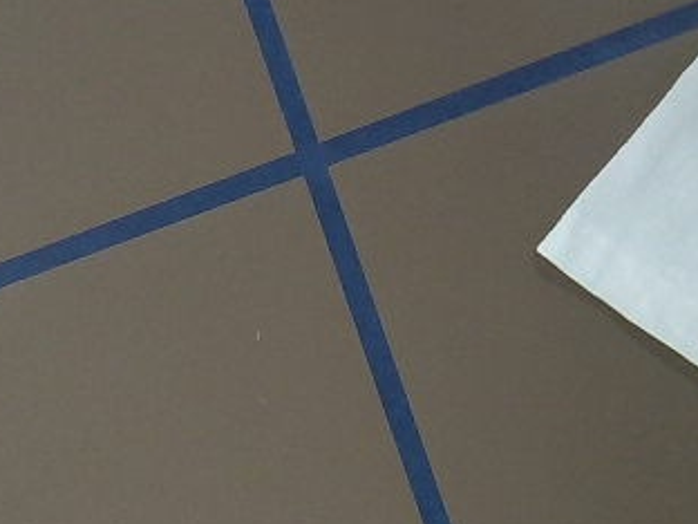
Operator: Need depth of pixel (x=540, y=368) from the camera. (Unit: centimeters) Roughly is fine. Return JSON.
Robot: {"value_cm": 40}
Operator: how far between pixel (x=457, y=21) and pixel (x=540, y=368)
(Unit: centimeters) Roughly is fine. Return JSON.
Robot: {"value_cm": 14}
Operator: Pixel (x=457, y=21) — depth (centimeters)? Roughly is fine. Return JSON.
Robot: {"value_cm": 42}
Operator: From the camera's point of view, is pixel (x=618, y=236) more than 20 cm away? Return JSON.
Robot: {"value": true}
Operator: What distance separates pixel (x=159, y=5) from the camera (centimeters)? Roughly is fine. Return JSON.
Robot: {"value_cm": 43}
